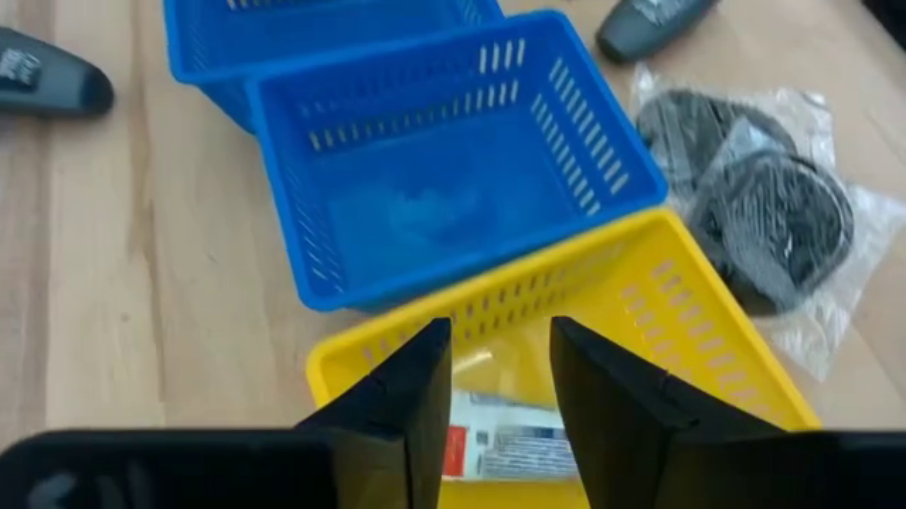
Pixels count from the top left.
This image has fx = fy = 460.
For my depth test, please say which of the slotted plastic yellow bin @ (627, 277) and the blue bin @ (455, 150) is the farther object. That would be the blue bin.
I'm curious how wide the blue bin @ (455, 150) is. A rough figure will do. It's about 15 cm across.
